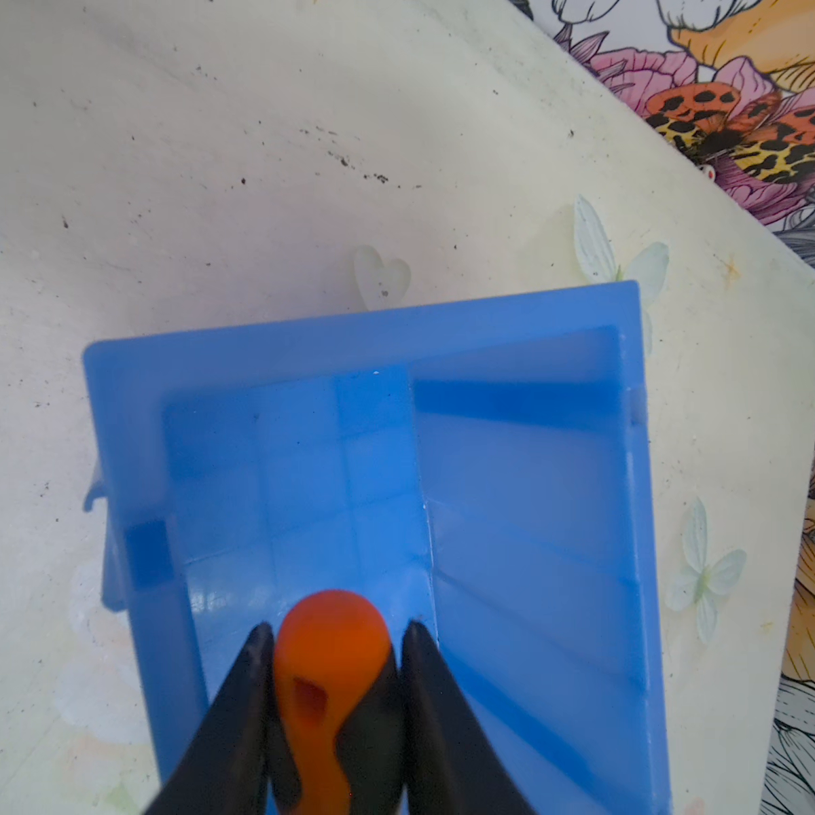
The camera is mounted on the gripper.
(1) In this image, how far are the gripper's fingertips from the screwdriver in millimeters?
Solution: 18 millimeters
